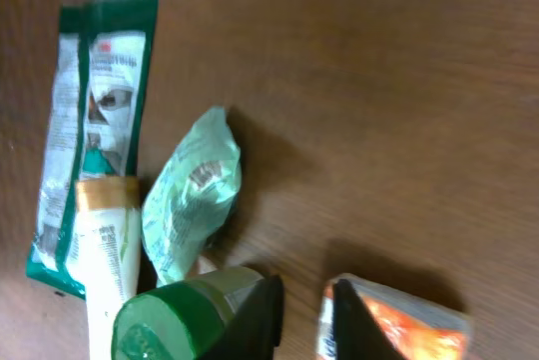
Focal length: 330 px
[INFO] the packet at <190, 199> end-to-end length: 114 mm.
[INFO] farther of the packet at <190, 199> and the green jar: The packet.
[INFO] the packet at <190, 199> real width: 60 mm.
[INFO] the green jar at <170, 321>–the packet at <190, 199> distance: 87 mm.
